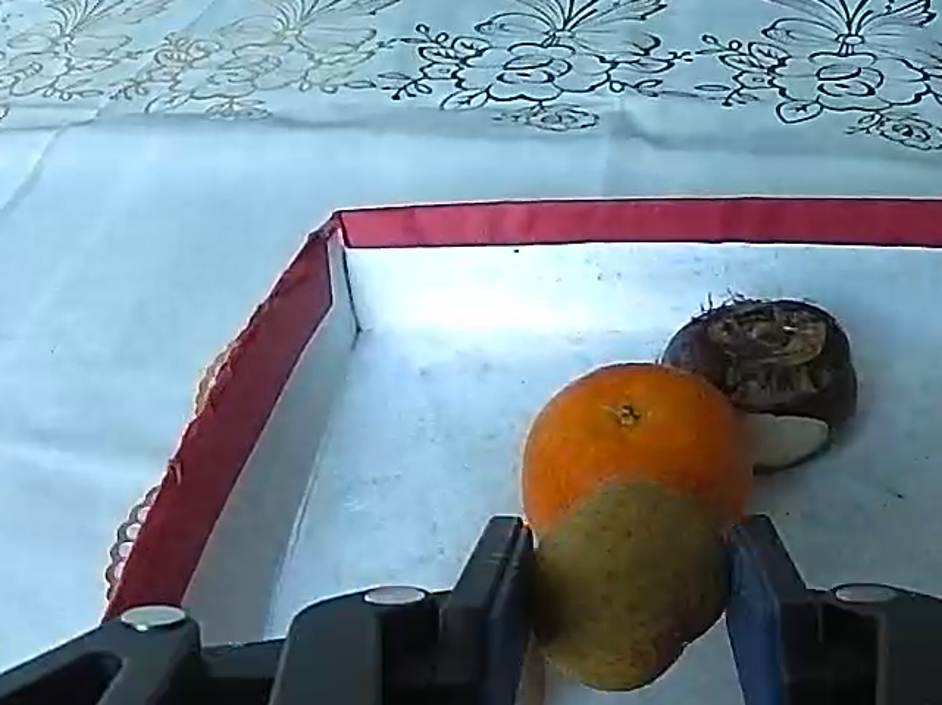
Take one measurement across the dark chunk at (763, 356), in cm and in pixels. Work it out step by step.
True span ~ 3.8 cm
Endpoints: (719, 306), (835, 437)
Span in pixels = sqrt((835 - 719)**2 + (437 - 306)**2) = 175 px
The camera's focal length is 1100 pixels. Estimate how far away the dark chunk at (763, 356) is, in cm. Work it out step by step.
Depth = focal length * true span / span in pixels = 1100 * 3.8 / 175 = 23.9 cm
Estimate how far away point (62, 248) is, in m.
0.310
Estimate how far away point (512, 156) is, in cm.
35.3
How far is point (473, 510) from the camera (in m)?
0.223
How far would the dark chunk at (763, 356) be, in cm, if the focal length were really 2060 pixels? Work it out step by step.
Depth = focal length * true span / span in pixels = 2060 * 3.8 / 175 = 44.7 cm
